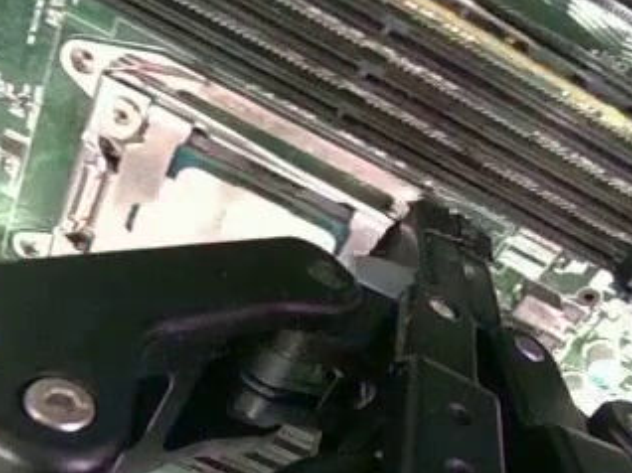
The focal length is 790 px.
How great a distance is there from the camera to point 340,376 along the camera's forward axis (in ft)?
0.36

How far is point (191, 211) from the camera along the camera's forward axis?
18.3 cm

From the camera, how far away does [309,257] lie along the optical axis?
0.11 m

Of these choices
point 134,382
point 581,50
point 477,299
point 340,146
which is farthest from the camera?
point 340,146

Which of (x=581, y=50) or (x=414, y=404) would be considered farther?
(x=581, y=50)

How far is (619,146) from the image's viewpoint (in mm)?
159

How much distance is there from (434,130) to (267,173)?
3.9cm

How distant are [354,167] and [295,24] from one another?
33 mm

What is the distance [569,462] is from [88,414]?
55 millimetres

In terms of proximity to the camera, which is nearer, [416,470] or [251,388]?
[416,470]

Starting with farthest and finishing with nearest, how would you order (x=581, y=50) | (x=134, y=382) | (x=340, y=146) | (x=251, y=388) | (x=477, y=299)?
(x=340, y=146)
(x=581, y=50)
(x=477, y=299)
(x=251, y=388)
(x=134, y=382)

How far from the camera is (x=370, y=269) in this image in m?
0.13

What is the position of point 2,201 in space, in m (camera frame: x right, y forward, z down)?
(-0.077, 0.202, -0.008)

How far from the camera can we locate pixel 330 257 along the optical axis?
118 mm

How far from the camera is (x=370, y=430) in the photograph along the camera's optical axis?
94mm

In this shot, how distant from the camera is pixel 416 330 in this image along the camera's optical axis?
109 mm

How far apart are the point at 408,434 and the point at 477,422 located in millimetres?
11

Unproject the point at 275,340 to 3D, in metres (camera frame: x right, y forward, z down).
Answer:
(-0.005, 0.104, 0.014)

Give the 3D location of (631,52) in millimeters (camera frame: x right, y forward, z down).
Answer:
(61, 151, -36)

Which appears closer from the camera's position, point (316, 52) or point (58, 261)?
point (58, 261)

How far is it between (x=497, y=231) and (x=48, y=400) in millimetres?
125

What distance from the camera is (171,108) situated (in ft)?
0.57

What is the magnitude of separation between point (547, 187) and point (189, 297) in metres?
0.10
